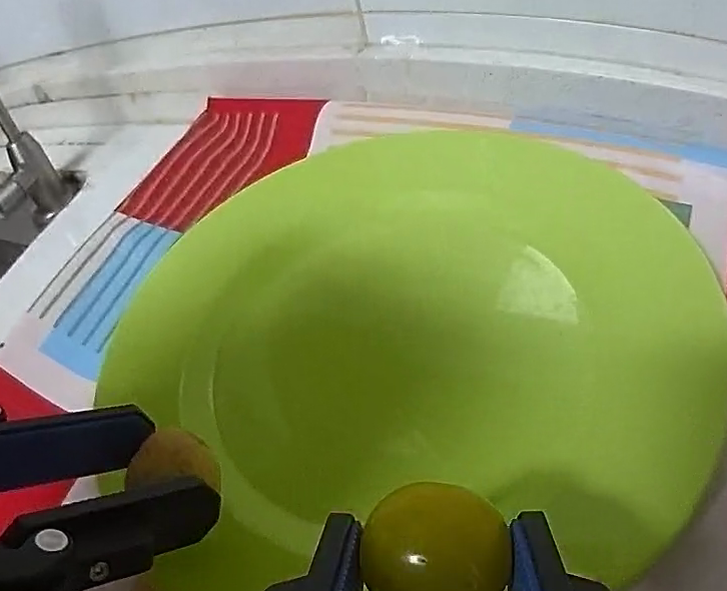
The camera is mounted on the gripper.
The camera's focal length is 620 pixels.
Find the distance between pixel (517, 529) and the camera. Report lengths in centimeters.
10.2cm
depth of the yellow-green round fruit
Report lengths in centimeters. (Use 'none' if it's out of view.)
9.7cm
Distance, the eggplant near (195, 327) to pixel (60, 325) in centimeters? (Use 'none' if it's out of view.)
none
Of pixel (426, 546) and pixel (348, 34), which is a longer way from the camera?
Pixel (348, 34)
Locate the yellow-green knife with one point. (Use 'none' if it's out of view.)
none
